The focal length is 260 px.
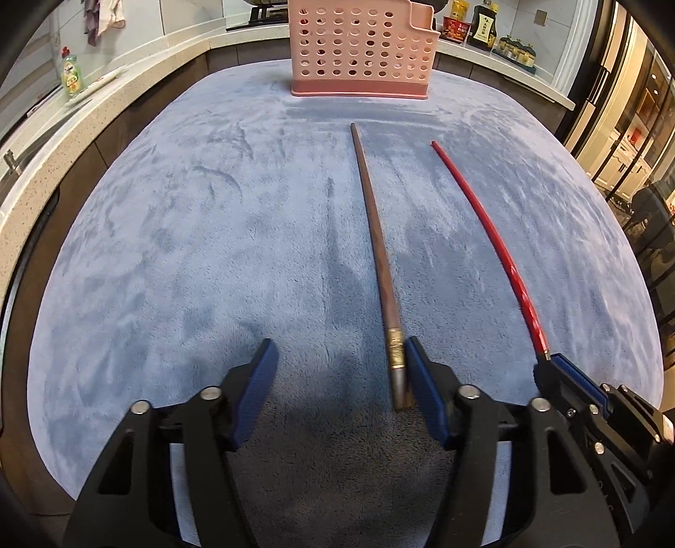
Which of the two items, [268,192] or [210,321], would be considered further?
[268,192]

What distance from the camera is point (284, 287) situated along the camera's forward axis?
5.34 inches

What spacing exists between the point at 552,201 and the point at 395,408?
9.83 inches

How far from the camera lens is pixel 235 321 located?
12.5 cm

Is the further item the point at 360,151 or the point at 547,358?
the point at 360,151

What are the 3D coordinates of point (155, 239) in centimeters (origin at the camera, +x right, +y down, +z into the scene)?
(-12.8, -2.4, 14.9)

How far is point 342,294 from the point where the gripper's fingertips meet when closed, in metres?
0.03

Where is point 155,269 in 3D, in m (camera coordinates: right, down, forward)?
(-0.118, -0.003, 0.137)

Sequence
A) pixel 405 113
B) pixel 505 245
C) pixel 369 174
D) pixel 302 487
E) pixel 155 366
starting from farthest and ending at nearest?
pixel 405 113 → pixel 369 174 → pixel 505 245 → pixel 155 366 → pixel 302 487

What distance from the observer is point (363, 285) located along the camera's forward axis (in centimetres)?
13.8

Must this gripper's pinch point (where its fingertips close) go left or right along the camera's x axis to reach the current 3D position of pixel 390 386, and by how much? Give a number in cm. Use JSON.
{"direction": "right", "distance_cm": 2.4}

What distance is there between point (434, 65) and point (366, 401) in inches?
34.13

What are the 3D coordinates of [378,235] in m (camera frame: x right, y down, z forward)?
(0.024, -0.023, 0.152)

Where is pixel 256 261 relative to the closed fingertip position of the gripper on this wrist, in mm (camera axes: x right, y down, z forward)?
(-46, -42, 13)

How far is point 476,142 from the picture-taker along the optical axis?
0.743ft

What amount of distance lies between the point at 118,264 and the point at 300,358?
0.15m

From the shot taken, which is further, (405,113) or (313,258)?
(405,113)

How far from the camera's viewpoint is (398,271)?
142 millimetres

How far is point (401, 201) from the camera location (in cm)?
17.1

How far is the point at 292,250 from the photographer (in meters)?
0.15

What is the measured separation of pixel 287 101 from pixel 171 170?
0.16 metres

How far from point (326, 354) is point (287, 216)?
8.9 cm

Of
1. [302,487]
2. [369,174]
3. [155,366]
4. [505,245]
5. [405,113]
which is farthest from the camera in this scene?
[405,113]

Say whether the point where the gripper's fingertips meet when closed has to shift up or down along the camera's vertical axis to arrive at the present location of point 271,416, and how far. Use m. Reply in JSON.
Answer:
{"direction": "down", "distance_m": 0.030}

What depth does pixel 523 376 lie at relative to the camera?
0.365 feet

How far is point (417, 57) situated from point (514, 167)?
181 millimetres

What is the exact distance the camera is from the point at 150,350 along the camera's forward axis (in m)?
0.11
